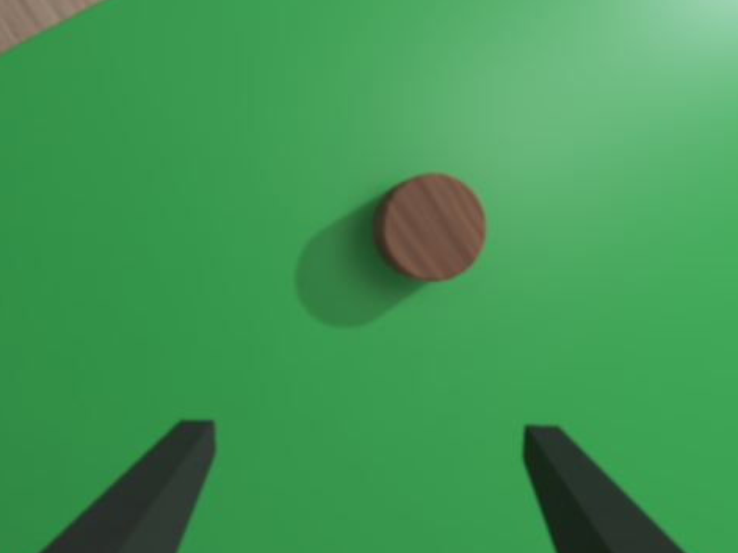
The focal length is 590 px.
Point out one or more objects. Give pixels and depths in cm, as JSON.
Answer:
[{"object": "cylinder", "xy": [430, 227], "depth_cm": 26.3}]

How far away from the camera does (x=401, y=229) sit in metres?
0.261

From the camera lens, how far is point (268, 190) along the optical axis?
0.274 metres

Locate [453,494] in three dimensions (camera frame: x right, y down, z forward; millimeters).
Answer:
(42, 108, 299)

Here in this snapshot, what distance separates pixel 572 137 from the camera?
0.994 feet

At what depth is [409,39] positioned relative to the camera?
284 mm

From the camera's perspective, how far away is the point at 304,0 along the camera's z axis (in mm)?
273

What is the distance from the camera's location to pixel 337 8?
0.276m

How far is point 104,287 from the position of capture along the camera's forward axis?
0.263 m

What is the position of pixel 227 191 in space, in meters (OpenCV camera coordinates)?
(-0.066, -0.040, 0.271)

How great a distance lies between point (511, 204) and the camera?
29.8cm

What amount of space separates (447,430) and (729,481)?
168 millimetres
